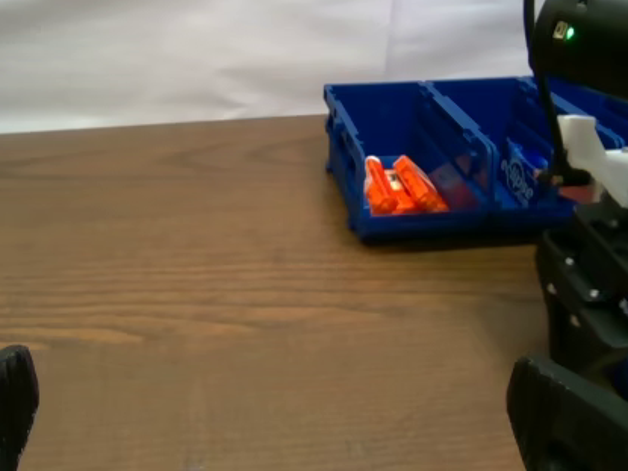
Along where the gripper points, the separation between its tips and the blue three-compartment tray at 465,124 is 31 centimeters.
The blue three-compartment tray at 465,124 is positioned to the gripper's right.
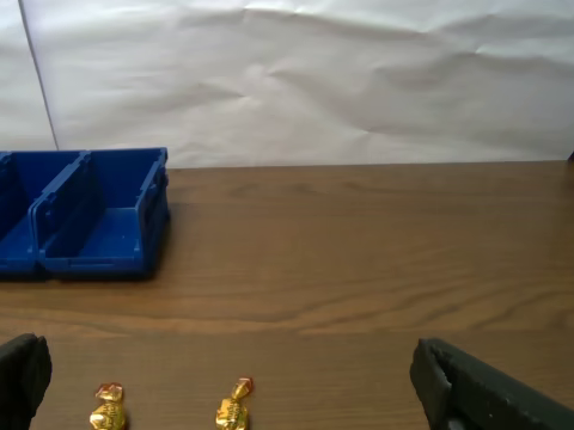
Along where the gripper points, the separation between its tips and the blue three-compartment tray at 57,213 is 26 centimeters.
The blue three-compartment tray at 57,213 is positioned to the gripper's left.
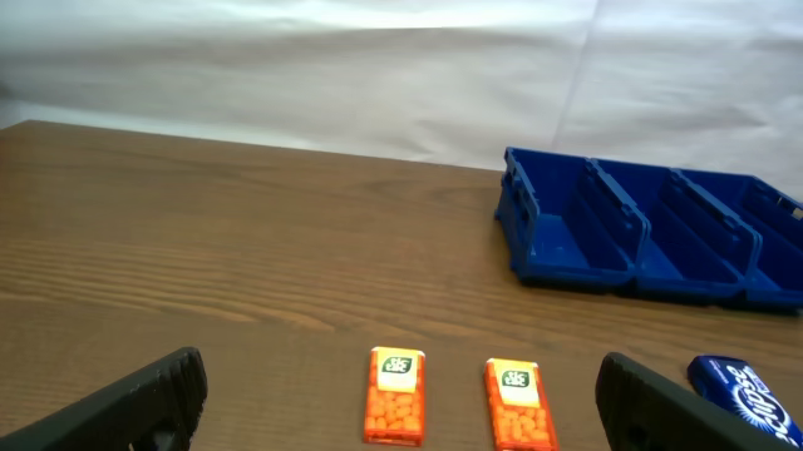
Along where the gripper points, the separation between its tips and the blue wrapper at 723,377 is 15 centimeters.
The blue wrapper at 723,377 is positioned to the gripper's right.
